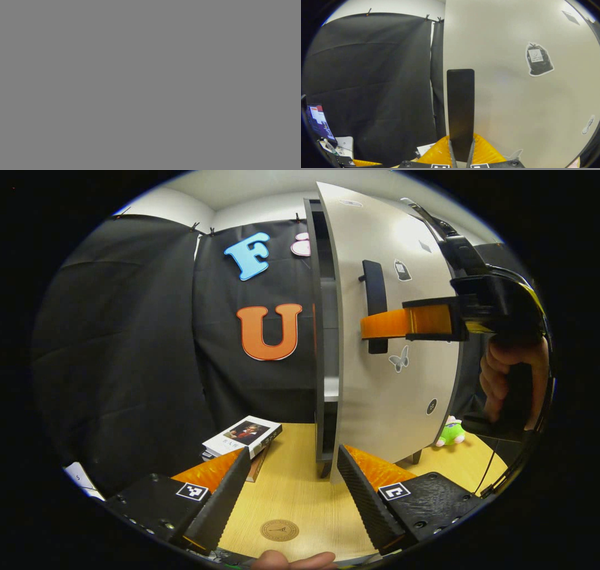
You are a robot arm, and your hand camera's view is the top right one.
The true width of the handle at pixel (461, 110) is 2.8 cm.
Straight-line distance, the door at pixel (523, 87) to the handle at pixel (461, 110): 8.2 cm.
